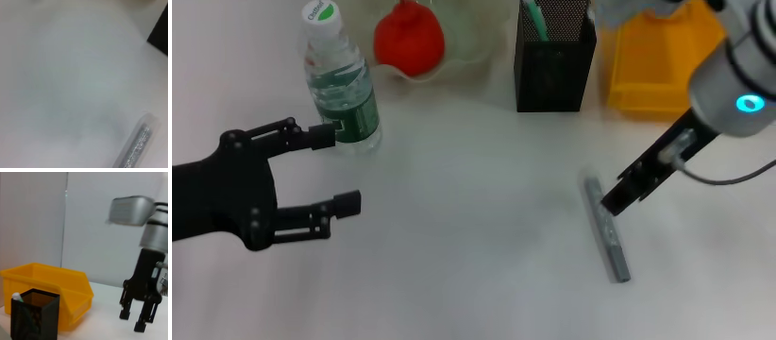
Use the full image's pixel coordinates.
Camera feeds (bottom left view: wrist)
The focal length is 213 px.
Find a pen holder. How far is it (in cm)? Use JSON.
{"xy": [34, 317], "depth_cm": 40.0}
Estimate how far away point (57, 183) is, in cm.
82.8
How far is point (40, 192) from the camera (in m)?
0.72
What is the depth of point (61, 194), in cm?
86.7
